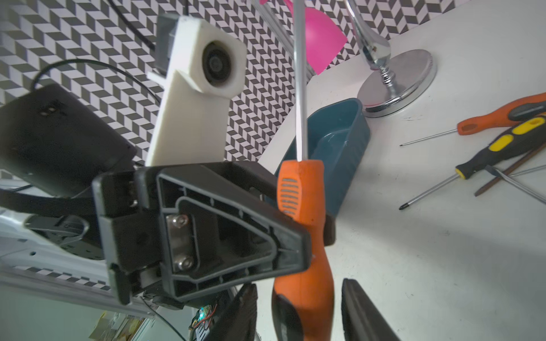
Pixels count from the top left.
Lateral shift needed to align the end effector with the orange-handled screwdriver at (507, 115) in centimetres? Round it.
right: 23 centimetres
Is the black-handled screwdriver at (490, 155) beyond where the jaws end up after a 6 centimetres advance along their pointing direction?
yep
How far do I need to slide sideways to line up with the black-handled screwdriver at (490, 155) in centimetres? Round it.
right: 21 centimetres
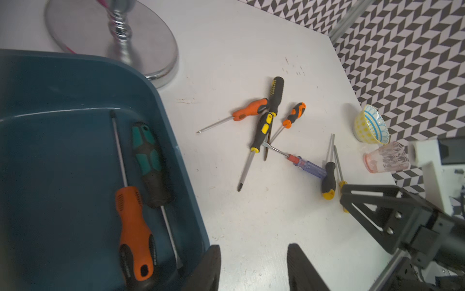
Lateral shift needed to align the end effector with the big orange screwdriver at (138, 253) in centimetres? Round it.
left: 10 centimetres
Is the teal-and-grey handled screwdriver at (146, 149) beyond where the jaws end up after a 5.5 centimetres advance along their pointing direction?
yep
How far do I need to slide sideways to line up with the long-shafted orange-handled screwdriver at (255, 108) in centimetres? Round it.
right: 2 centimetres
